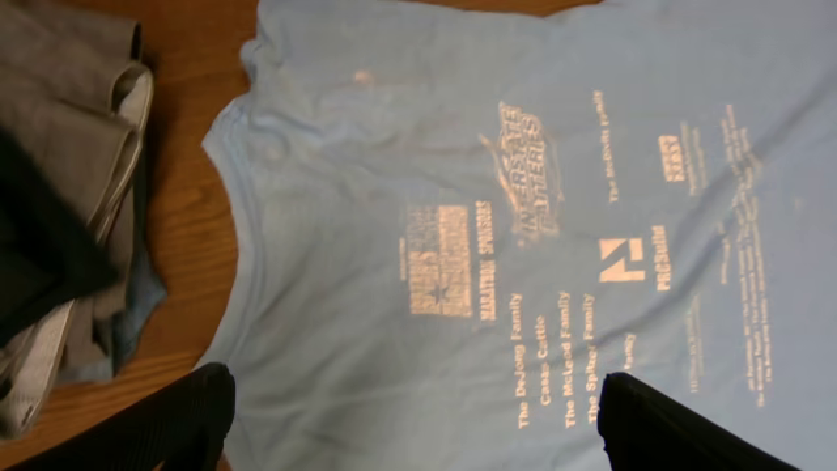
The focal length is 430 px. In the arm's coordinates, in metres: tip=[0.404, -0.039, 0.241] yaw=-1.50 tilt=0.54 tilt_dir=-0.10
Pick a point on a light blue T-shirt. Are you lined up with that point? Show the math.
Light blue T-shirt: pixel (532, 189)
Spot straight below the gripper: (387, 300)
Offset right in the image ≈ 0.121 m
Offset up in the image ≈ 0.093 m
Image right, in the arm's axes = (cos(yaw), sin(yaw)) = (cos(-1.50), sin(-1.50)) = (0.071, -0.997)
Image up, in the arm's axes = (-sin(yaw), cos(yaw)) = (0.997, 0.071)
Move = offset right × image right + offset up × image up = 0.121 × (0.071, -0.997) + 0.093 × (0.997, 0.071) = (0.101, -0.114) m
Goal = tip + move = (0.404, -0.039) + (0.101, -0.114) = (0.505, -0.153) m
Length of the move = √(0.101² + (-0.114)²) = 0.152 m
Lined up (within 0.02 m)? 0.152 ≥ 0.02, so no
